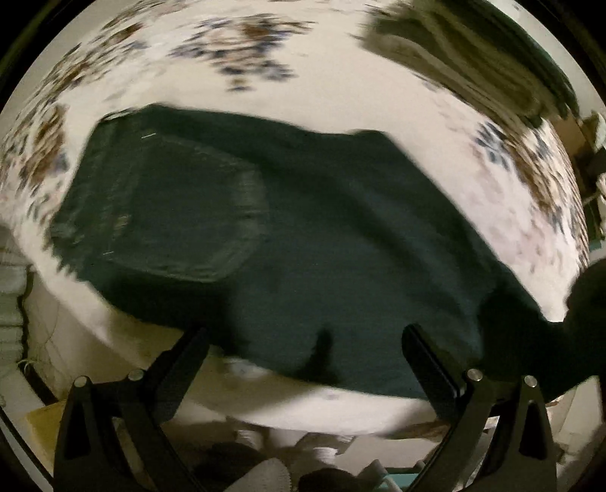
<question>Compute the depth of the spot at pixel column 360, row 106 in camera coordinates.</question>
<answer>around 20.4 cm</answer>
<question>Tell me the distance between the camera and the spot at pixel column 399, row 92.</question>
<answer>around 21.3 cm</answer>
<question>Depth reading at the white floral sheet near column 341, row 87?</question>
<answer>around 20.6 cm</answer>
